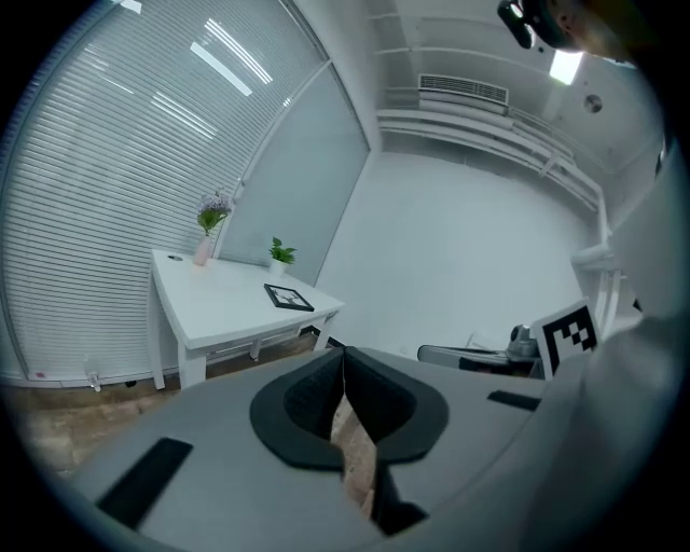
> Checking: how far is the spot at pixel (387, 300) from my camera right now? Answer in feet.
5.3
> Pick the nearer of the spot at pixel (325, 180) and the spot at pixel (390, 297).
spot at pixel (325, 180)
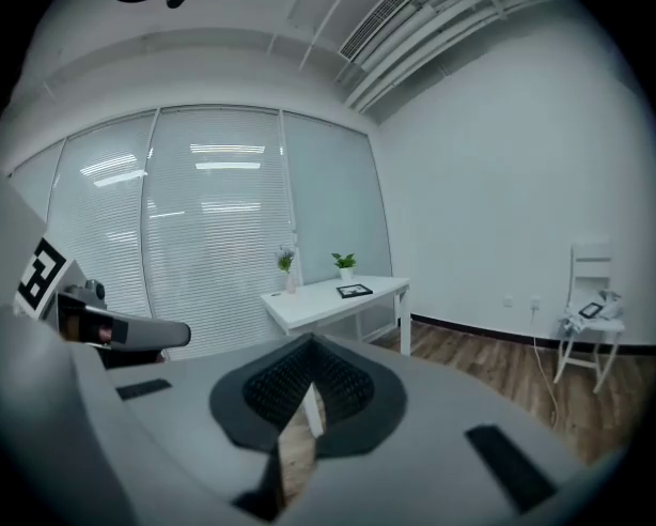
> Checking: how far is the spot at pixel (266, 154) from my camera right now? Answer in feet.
3.5
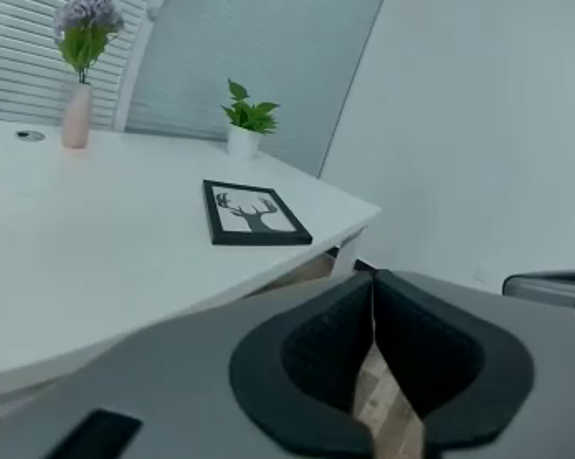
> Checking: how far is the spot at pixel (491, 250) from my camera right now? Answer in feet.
3.7
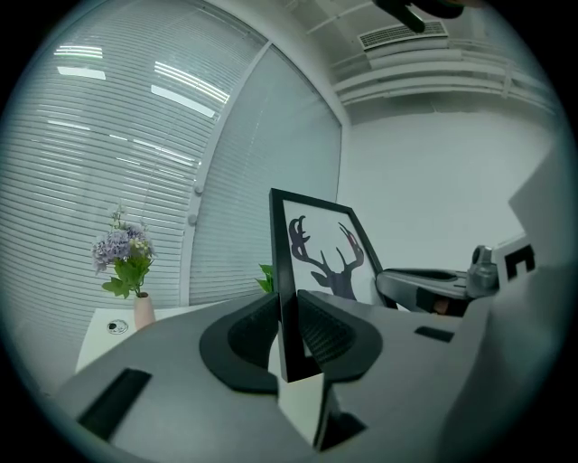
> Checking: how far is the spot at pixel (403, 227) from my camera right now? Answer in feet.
3.1
